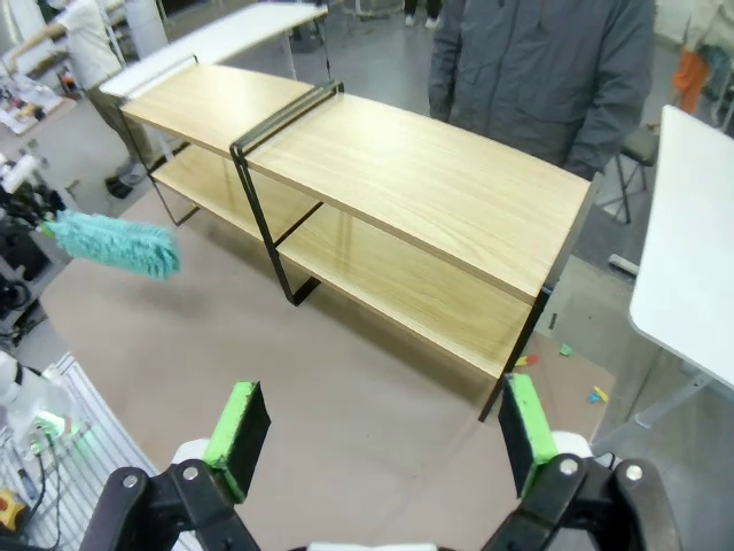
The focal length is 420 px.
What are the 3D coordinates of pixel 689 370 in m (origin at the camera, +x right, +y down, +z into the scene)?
(1.358, 0.367, 1.341)

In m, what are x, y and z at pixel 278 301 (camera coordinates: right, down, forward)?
(-0.174, 0.035, 0.786)

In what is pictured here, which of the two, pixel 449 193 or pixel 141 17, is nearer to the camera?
pixel 449 193

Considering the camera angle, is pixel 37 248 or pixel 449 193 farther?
pixel 37 248

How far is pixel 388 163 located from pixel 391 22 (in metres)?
4.254

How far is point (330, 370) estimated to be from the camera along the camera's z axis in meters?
0.694

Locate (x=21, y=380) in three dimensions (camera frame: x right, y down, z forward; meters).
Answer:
(-0.759, 0.213, 0.657)

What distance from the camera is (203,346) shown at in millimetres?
735

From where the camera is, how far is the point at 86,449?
2.450 ft

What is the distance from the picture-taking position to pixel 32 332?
1845 mm

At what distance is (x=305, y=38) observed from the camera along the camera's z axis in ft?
11.841

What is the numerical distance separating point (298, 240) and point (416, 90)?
2.555 meters

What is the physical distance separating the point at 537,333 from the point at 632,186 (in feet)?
6.346

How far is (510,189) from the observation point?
44.4 cm

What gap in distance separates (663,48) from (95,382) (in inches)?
230.04

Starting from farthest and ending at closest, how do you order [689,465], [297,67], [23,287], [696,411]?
1. [297,67]
2. [23,287]
3. [696,411]
4. [689,465]

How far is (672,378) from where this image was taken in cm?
133.6

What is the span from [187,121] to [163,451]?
55.6 cm

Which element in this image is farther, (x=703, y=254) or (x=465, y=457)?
(x=703, y=254)

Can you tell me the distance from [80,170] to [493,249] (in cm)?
359.0

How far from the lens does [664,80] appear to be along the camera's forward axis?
9.461 ft

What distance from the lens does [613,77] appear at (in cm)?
59.0

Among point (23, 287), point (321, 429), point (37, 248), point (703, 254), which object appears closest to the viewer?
point (321, 429)
